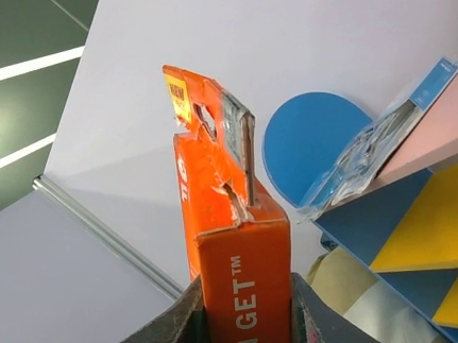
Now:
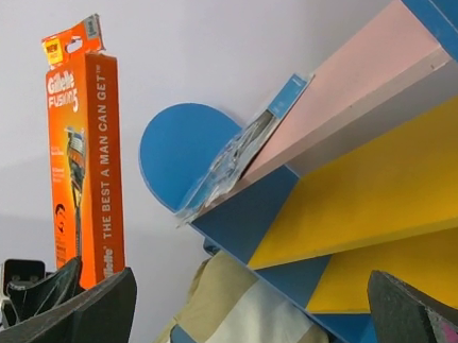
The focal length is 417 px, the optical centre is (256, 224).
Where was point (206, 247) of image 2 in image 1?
[323, 242]
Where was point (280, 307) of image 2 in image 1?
[401, 313]
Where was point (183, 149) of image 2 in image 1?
[307, 141]
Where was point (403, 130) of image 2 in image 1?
out of view
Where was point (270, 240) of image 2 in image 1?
[397, 242]
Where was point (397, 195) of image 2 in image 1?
out of view
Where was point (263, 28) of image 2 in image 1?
[402, 6]
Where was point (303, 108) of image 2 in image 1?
[457, 99]
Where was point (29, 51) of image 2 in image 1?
[163, 45]
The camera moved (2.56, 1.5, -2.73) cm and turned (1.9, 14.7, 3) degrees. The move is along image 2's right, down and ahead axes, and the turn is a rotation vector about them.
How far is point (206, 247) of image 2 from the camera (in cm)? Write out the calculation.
In image 1: (323, 242)
Lens distortion: small
With the camera's turn undone = (323, 242) rotated by (-1.9, -14.7, -3) degrees = (217, 255)
Parallax in x = 217 - 206 = 11 px
Pixels from centre = 217 - 256 = -39 px
Depth = (focal length * move right - pixels from centre * move ahead) / parallax = (417 * 2.56 - (-39) * (-2.73)) / 11 = (1067.52 - 106.47) / 11 = 961.05 / 11 = 87.4 cm
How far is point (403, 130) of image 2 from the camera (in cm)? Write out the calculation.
In image 1: out of view, so can't triangulate
Depth ≈ 53.2 cm
